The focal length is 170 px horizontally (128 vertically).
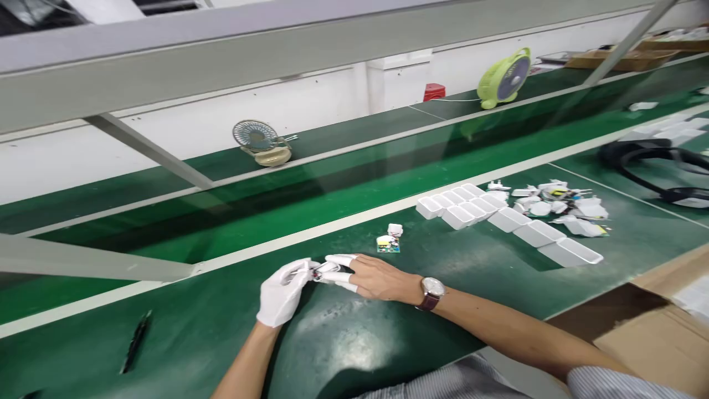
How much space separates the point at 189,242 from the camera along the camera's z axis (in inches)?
21.46

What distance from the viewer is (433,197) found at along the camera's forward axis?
0.451 metres

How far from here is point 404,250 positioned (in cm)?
40.9

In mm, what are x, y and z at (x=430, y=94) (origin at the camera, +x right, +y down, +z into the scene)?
(846, -1639, 2009)

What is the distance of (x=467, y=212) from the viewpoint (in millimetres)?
406

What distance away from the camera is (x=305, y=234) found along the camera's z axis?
0.475 meters

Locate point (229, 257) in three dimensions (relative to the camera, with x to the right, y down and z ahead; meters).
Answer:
(-0.340, 0.200, 0.461)

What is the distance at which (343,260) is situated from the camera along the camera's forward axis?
33.5 centimetres

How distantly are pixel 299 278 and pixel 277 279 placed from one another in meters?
0.056

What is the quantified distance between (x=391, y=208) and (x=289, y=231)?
307 millimetres

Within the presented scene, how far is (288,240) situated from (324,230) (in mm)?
103

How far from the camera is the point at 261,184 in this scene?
0.710 m

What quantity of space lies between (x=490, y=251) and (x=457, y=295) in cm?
17.7

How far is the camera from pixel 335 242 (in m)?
0.447

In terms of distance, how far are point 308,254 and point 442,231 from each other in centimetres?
34.4

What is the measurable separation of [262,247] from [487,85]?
1257 millimetres

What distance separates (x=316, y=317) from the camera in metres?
0.336

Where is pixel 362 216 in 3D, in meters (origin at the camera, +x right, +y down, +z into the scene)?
(0.014, 0.056, 0.490)
